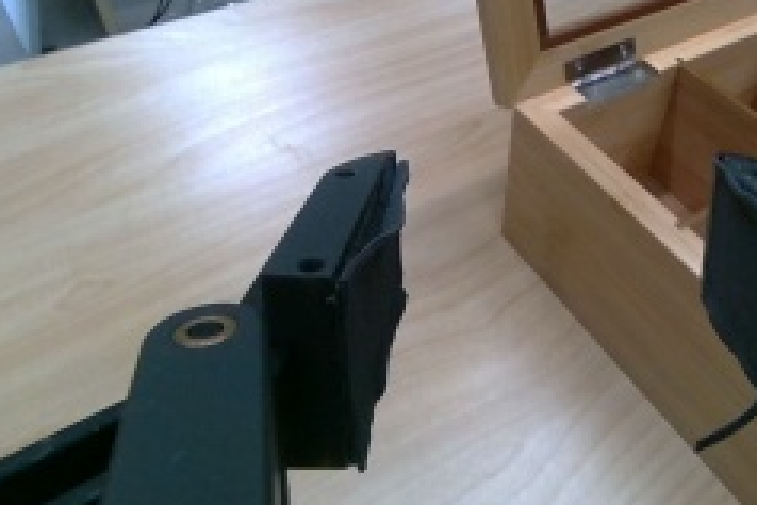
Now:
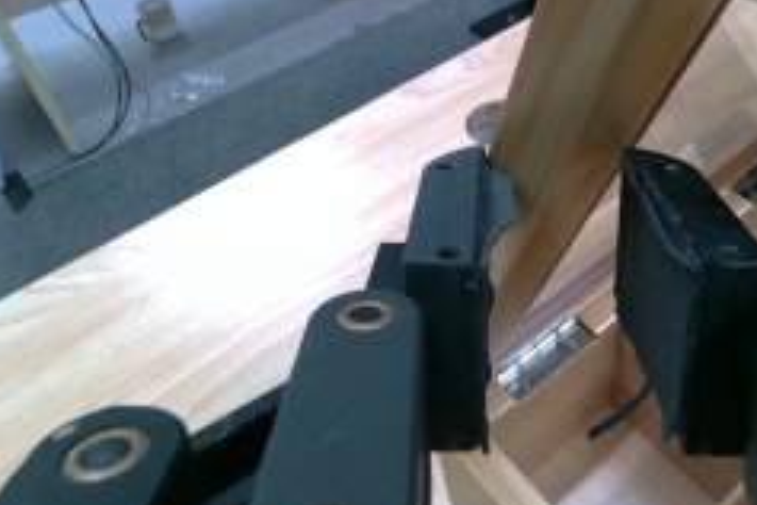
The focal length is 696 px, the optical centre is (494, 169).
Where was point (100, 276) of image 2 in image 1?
[191, 35]
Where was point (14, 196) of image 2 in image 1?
hidden
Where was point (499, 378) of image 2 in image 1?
[573, 86]
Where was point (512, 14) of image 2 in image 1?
out of view
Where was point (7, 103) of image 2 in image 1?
out of view
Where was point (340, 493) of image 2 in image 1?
on the gripper
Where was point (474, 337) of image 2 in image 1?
on the gripper
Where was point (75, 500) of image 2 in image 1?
on the gripper
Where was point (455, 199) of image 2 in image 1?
on the gripper
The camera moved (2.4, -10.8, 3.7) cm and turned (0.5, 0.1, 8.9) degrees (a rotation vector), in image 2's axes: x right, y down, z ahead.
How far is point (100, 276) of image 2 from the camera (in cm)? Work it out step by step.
In image 1: (191, 35)
Lens distortion: small
Without the rotation = (191, 35) rotated by (-0.5, -0.1, -8.9) degrees = (173, 90)
Disparity in y = 90 − 276 = -186 px
Pixels from centre = 90 − 169 = -79 px
Depth = (focal length × move down − pixels from centre × move ahead) / disparity = (696 × (-10.8) − (-79) × 3.7) / (-186) = (-7516.8 − (-292.3)) / (-186) = -7224.5 / (-186) = 38.8 cm
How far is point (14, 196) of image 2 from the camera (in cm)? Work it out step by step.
In image 1: hidden, so can't triangulate
Depth by eye ≈ 142.6 cm
